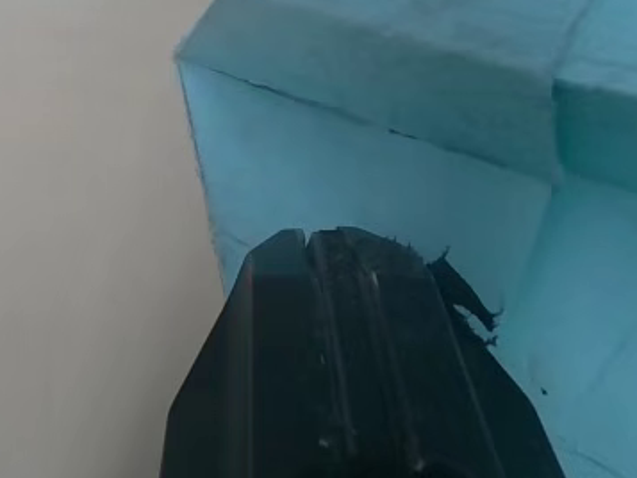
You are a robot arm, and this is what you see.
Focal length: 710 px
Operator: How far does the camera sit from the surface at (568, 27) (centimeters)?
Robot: 8.4 centimeters
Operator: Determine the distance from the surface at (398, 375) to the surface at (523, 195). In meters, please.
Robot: 0.042 meters
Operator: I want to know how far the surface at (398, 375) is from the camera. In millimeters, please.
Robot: 63 millimeters
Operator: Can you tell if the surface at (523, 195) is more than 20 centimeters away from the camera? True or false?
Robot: false
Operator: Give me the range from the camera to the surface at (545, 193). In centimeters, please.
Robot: 9.5 centimeters
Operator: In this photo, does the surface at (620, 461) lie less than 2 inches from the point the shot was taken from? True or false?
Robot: false
